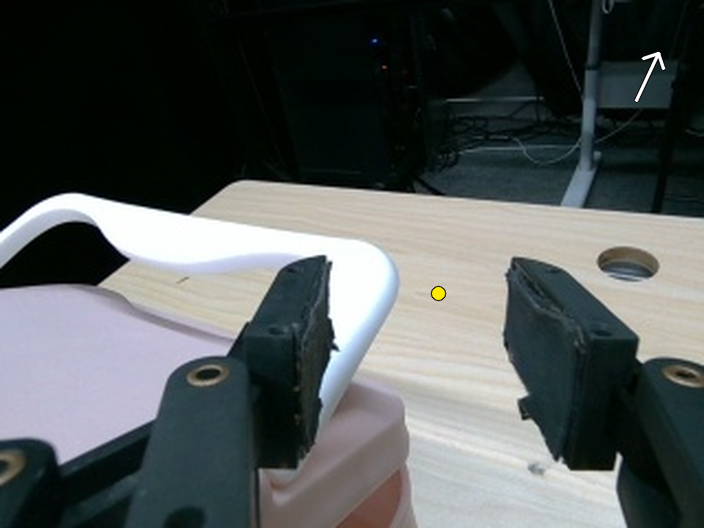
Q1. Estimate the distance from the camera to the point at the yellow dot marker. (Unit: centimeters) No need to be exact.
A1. 44 centimeters

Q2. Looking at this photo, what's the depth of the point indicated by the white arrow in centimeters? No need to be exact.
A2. 157 centimeters

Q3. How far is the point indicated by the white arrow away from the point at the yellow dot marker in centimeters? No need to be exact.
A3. 167 centimeters

